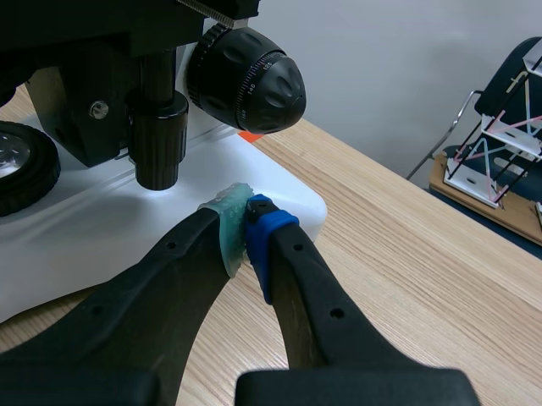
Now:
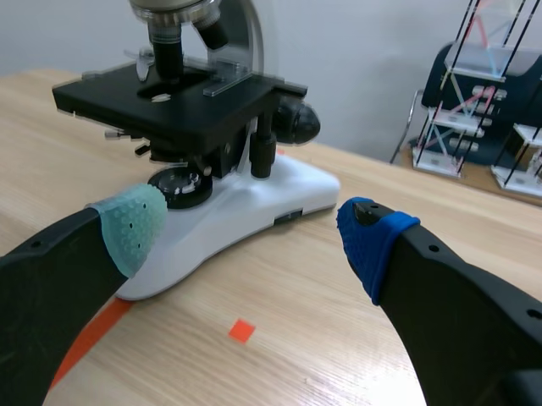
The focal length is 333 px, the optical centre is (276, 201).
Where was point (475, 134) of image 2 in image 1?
[535, 159]
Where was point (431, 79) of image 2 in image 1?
[498, 76]
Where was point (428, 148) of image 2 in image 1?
[467, 163]
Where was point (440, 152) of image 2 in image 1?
[482, 172]
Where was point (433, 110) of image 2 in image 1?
[488, 119]
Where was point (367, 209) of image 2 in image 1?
on the gripper
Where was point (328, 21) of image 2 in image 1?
out of view
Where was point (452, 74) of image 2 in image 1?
[528, 78]
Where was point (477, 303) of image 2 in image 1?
on the gripper
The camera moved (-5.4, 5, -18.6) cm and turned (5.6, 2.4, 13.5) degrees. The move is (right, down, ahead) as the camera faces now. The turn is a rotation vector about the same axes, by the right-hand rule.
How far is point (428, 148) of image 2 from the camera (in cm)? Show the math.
Match in image 1: (467, 163)
Lens distortion: small
With the camera's turn undone = (467, 163) rotated by (-5.6, -2.4, -13.5) degrees = (437, 156)
Parallax in x = 437 − 428 = 9 px, too small to triangulate
Estimated depth ≈ 121.4 cm
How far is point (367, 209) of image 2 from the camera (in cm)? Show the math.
Match in image 1: it moves with the camera, so can't triangulate
Estimated depth ≈ 11.6 cm
